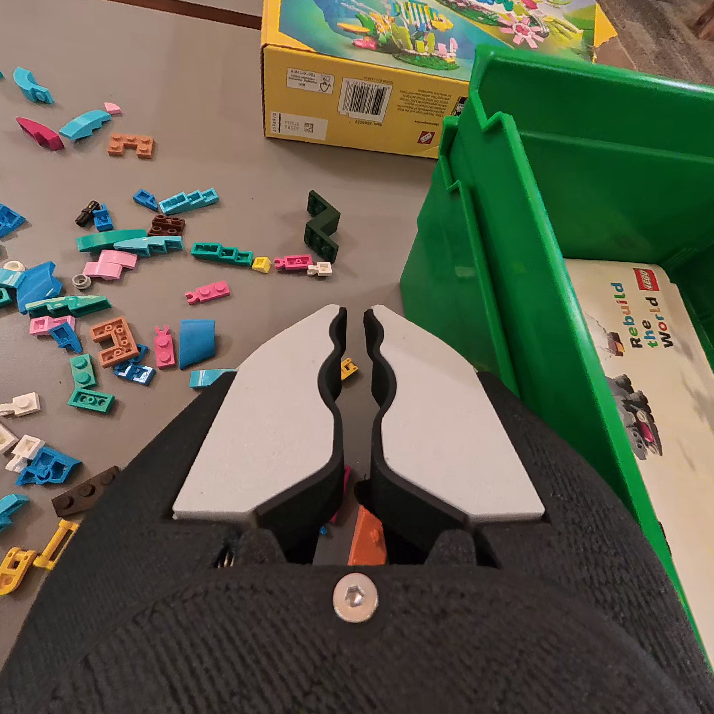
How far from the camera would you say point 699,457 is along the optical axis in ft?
0.63

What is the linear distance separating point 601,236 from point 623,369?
77mm

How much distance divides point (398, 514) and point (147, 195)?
23.2cm

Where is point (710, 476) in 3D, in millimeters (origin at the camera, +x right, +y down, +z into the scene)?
(173, 57, 188)

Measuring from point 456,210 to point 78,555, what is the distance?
14.3 cm

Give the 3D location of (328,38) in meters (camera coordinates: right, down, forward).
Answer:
(-0.017, -0.193, 0.217)

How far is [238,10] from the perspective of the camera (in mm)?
306

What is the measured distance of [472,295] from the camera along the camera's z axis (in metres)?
0.13

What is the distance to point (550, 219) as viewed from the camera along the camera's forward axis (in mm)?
197

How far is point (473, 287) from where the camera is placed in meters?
0.13

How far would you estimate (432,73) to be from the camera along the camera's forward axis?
22.7cm

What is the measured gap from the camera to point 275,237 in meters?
0.23

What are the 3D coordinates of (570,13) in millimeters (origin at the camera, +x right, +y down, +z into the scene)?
(173, -279, 290)

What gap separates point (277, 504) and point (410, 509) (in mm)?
24

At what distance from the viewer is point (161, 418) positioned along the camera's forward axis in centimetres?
18.0

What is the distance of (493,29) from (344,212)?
0.17 metres

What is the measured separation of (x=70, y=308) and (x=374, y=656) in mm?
202

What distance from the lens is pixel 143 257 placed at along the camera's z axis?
8.17 inches
